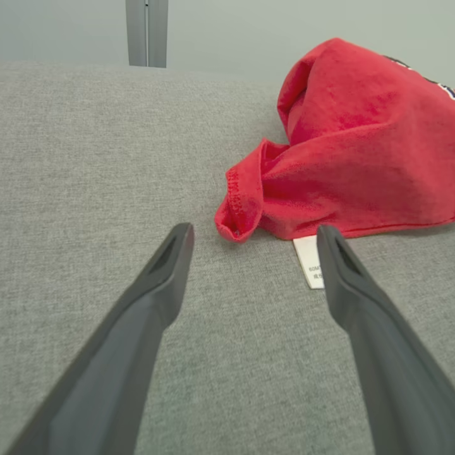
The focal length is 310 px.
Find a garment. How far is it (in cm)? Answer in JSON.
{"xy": [404, 157], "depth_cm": 16.3}
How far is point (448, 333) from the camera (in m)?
0.16
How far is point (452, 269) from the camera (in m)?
0.20
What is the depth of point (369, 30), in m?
0.70
